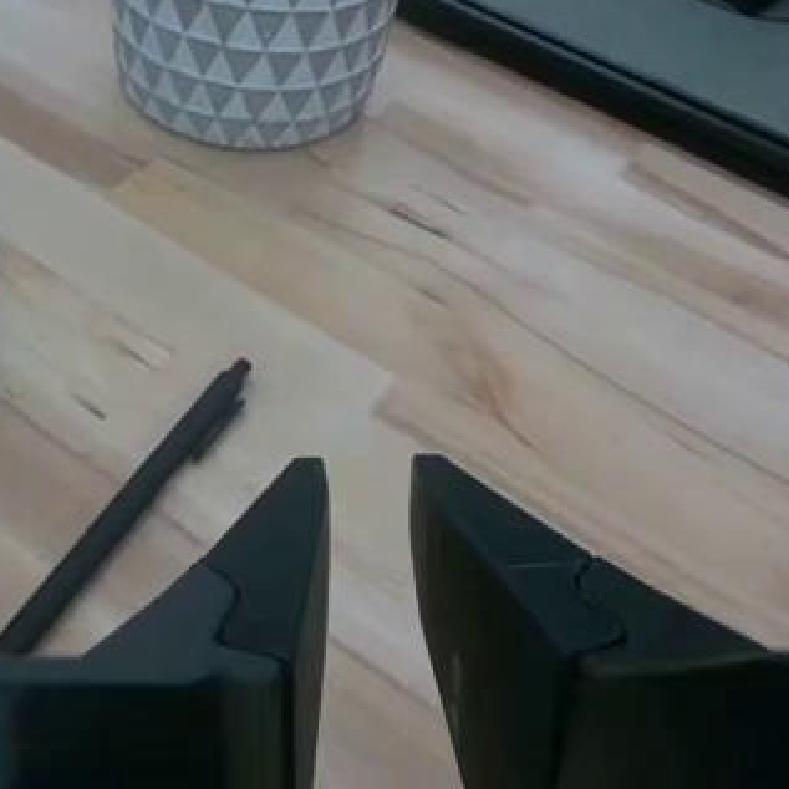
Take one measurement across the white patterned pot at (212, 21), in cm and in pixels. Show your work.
Real size ≈ 12.1 cm
Opposite edges: (115, 21), (389, 21)
Size in pixels = 389 - 115 = 274 px
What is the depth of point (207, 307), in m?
0.318
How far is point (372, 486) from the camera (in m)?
0.275
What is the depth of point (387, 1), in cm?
35.5
